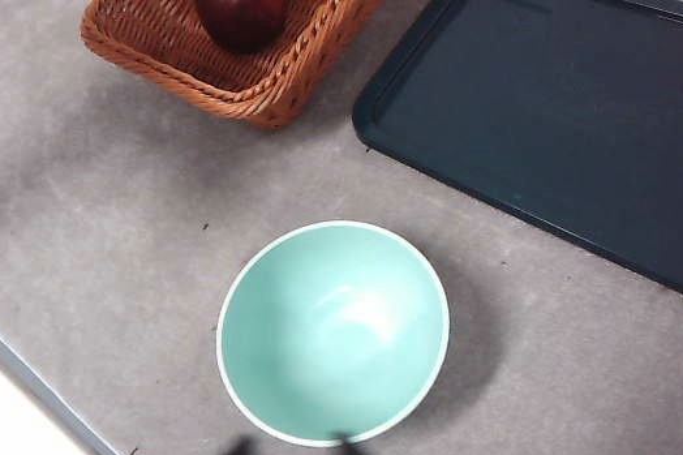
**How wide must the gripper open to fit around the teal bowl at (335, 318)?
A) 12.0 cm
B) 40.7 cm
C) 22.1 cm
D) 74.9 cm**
A

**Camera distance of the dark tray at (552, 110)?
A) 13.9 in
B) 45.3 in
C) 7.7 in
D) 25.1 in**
A

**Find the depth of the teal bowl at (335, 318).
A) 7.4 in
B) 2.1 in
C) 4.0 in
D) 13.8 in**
D

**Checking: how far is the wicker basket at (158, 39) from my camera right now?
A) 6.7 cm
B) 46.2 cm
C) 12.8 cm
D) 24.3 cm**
B

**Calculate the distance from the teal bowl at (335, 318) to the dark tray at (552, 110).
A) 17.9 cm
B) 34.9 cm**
A

